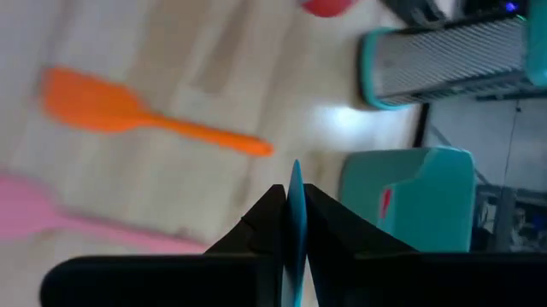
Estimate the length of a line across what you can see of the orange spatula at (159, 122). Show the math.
Real span ~ 20.6 cm
Edge pixels: (40, 88), (270, 155)
Span in the image = sqrt((270 - 40)**2 + (155 - 88)**2) = 240 px
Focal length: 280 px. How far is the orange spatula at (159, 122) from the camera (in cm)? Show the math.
Depth = focal length * real span / span in the image = 280 * 20.6 / 240 = 24.0 cm
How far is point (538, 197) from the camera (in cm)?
242.0
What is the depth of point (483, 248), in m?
2.206
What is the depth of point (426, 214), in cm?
46.4
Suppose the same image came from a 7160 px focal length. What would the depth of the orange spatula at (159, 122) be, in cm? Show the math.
Depth = focal length * real span / span in the image = 7160 * 20.6 / 240 = 614.6 cm
